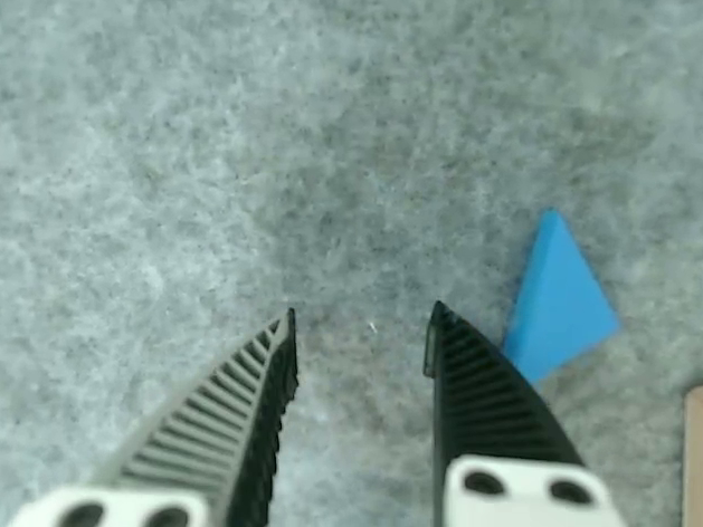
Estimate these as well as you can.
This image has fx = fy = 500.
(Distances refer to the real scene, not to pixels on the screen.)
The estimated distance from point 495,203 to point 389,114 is 33 millimeters.
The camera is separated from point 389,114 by 114 millimeters.
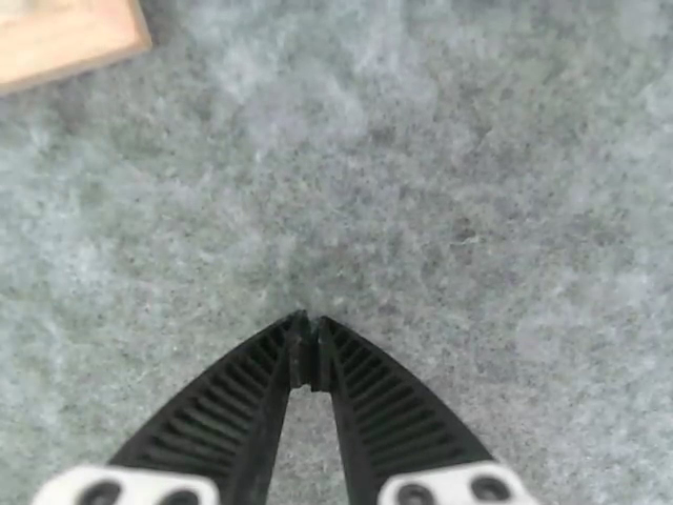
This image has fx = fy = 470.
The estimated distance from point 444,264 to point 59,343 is 97 millimeters.
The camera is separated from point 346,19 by 107 millimeters.
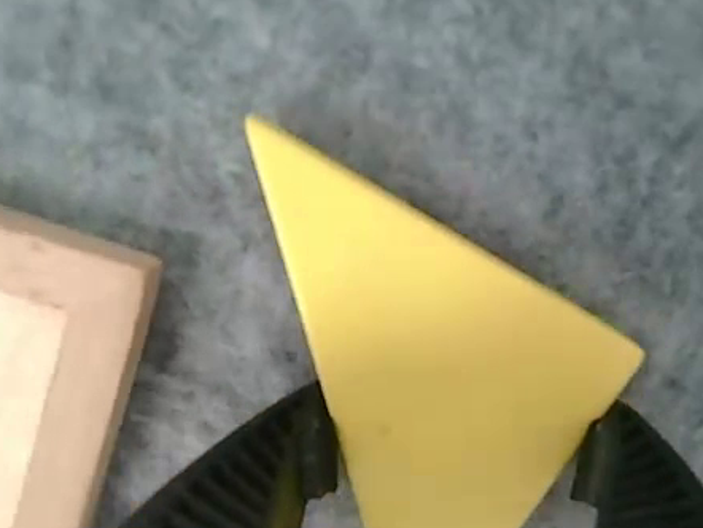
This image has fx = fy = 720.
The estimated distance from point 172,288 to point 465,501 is 57 millimeters.
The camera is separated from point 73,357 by 106 millimeters.
